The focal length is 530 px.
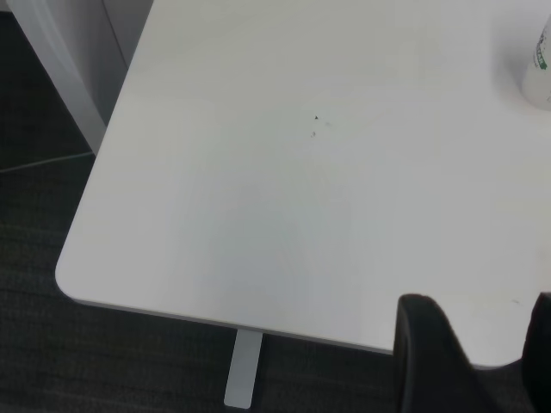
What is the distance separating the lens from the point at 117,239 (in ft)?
1.689

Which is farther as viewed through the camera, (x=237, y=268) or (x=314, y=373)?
(x=314, y=373)

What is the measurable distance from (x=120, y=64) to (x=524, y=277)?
845 millimetres

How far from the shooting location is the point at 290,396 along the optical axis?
1.350 m

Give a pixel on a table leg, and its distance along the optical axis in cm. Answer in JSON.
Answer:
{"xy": [242, 372], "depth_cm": 134.9}

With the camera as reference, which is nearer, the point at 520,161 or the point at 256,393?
the point at 520,161

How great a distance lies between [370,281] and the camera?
493mm

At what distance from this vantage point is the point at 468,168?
1.785 feet

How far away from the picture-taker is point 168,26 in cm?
63.3

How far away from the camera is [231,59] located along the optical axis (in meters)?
0.609

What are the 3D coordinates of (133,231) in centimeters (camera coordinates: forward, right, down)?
(51.8, -14.4, 1.9)

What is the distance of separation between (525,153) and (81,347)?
4.066 ft

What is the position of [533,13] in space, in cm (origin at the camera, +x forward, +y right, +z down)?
(63.5, 30.1, -23.9)

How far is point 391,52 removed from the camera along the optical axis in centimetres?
61.2

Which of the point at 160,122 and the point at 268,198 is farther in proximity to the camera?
the point at 160,122

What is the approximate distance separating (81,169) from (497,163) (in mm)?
1394

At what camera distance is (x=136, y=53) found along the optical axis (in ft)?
2.014

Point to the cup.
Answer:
[539, 61]

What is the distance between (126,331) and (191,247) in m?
1.019
